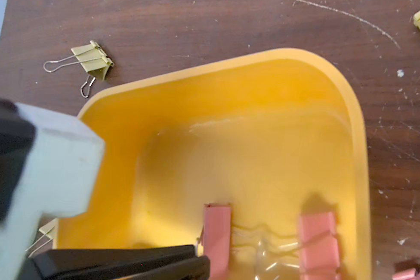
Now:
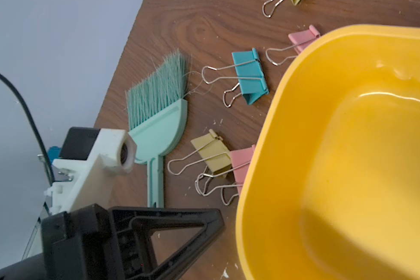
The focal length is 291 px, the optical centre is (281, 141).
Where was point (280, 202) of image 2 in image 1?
[106, 245]
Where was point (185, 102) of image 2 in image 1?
hidden
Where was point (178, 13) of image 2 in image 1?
hidden
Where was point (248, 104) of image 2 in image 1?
hidden
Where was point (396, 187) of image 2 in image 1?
[190, 195]
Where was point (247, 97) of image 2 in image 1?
hidden
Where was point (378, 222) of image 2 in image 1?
[185, 227]
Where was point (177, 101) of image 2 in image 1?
hidden
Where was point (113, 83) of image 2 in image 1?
out of view
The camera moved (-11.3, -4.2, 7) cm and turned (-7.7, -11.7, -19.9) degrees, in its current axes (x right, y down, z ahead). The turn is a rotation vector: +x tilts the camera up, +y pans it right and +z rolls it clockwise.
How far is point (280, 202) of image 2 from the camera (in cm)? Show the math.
In image 1: (106, 245)
Lens distortion: small, but non-square pixels can throw off triangulation
Estimated depth ≈ 22.0 cm
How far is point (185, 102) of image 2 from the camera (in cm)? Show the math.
In image 1: hidden, so can't triangulate
Estimated depth ≈ 36.1 cm
